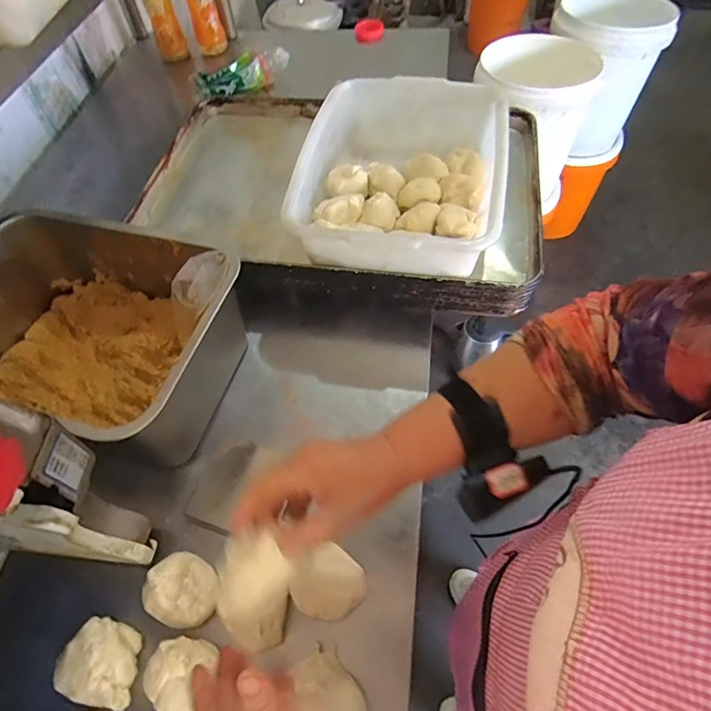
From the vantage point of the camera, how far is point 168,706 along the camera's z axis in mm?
414

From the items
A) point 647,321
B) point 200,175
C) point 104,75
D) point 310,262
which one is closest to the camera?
point 647,321

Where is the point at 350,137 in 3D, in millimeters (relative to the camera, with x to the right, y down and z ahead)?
(-8, -350, 752)

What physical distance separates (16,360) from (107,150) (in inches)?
25.86

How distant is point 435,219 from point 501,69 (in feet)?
3.023

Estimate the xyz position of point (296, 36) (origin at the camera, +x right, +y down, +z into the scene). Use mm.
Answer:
(-162, -870, 1279)

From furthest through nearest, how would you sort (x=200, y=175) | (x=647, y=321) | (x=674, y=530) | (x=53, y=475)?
(x=200, y=175), (x=53, y=475), (x=647, y=321), (x=674, y=530)

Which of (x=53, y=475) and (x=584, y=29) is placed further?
(x=584, y=29)

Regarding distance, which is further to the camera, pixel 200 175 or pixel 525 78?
pixel 525 78

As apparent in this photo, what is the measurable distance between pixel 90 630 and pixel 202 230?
547 millimetres

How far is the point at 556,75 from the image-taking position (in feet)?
4.091

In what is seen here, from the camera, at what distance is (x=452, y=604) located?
115.7 centimetres

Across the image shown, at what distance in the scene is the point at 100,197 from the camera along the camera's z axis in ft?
3.066

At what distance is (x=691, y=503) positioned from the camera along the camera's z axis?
20.9cm

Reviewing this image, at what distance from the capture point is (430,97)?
0.727m

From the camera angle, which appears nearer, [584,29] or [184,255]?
[184,255]

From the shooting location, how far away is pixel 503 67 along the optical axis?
1.269 m

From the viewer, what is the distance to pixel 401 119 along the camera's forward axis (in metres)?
0.747

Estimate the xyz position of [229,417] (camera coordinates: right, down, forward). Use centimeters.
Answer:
(-16.6, 8.2, 62.0)

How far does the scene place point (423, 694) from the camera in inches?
42.68

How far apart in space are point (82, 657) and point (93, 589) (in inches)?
3.45

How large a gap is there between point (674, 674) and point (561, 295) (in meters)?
1.863

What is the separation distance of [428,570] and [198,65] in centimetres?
136.6
